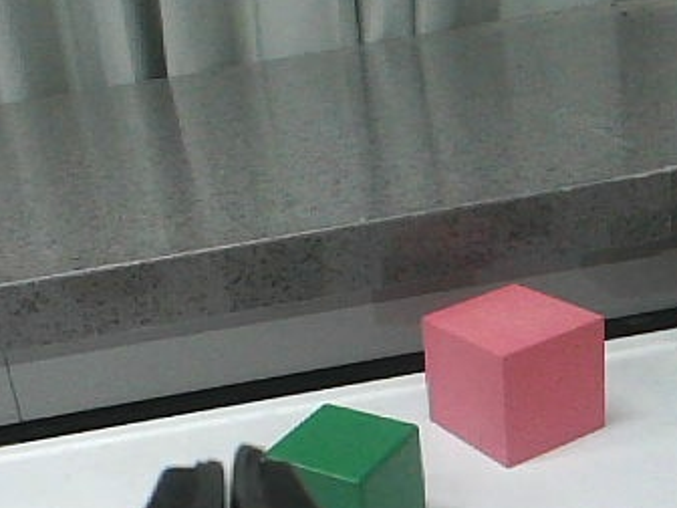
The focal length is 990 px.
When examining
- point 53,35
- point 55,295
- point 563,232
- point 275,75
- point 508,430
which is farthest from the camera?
point 53,35

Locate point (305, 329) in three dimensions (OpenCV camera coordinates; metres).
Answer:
(-0.019, 0.043, 0.563)

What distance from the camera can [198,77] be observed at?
3.605 feet

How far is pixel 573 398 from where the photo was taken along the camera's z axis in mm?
487

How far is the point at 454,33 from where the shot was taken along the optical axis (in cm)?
114.0

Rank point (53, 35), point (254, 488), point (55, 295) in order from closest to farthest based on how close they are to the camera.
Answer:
1. point (254, 488)
2. point (55, 295)
3. point (53, 35)

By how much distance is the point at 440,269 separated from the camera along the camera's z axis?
1.819 feet

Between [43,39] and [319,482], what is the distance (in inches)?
33.55

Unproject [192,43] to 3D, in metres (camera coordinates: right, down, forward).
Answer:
(-0.166, -0.239, 1.122)

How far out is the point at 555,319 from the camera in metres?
0.49

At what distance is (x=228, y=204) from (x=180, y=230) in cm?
4.6

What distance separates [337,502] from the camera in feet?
1.31

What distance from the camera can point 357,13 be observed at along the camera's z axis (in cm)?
116.6

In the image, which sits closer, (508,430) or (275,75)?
(508,430)

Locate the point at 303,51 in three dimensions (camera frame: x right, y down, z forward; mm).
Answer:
(-42, -232, 1152)

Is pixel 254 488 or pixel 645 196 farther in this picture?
pixel 645 196

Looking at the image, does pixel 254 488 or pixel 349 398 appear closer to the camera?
pixel 254 488

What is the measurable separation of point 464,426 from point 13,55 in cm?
78.9

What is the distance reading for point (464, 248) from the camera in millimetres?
552

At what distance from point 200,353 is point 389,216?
13.2cm

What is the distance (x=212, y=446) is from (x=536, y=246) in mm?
208

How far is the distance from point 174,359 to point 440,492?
0.17 meters

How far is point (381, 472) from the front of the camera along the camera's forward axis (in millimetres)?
404
